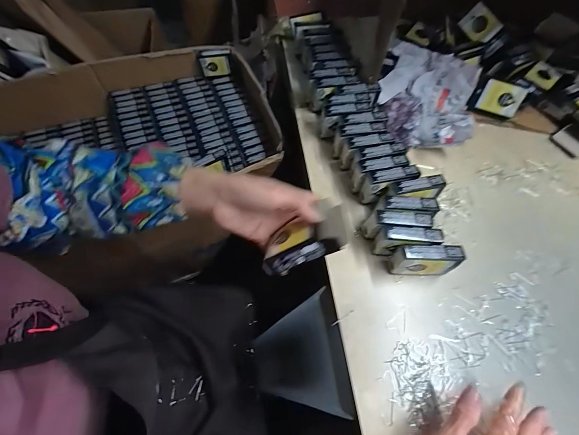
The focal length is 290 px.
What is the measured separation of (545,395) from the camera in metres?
0.33

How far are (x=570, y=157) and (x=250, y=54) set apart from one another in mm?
817

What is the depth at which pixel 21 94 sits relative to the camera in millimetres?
597

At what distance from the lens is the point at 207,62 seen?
64.2 centimetres

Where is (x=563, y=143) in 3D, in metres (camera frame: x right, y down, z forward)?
(0.472, -0.127, 0.502)

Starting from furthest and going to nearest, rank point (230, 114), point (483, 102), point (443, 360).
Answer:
point (230, 114) → point (483, 102) → point (443, 360)

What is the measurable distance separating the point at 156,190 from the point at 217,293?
30.1cm

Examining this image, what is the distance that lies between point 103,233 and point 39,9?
2.588ft

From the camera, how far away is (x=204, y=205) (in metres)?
0.32

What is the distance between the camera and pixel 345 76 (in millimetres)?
482

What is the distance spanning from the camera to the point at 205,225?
2.040 feet

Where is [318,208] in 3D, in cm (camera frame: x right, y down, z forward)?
(3.2, -1.0, 32.0)

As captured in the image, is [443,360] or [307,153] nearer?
[443,360]

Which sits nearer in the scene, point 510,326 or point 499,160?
point 510,326

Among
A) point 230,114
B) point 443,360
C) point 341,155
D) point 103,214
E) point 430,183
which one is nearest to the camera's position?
point 103,214

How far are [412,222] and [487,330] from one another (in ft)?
0.54

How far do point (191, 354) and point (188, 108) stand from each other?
495 millimetres

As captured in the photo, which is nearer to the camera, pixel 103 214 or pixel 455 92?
pixel 103 214

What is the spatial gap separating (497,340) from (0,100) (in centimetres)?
95.0

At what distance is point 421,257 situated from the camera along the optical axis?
0.35 meters

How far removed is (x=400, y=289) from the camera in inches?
15.10

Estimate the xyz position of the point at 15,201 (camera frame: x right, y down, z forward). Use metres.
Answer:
(-0.249, -0.015, 0.265)

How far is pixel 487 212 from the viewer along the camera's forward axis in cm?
44.0
